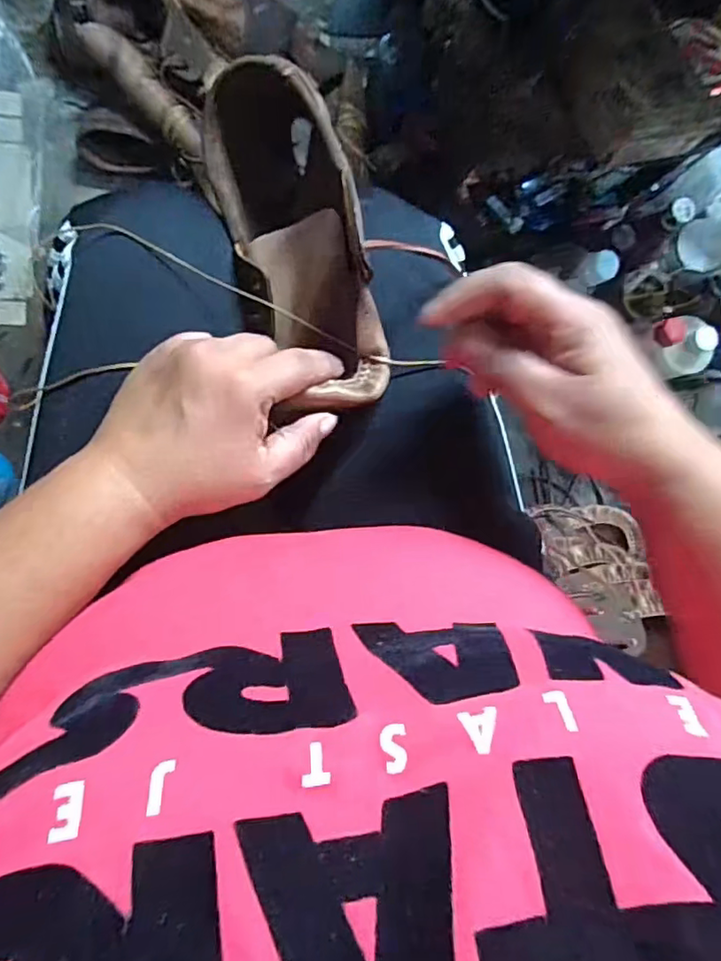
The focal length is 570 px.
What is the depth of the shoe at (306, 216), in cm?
33.9
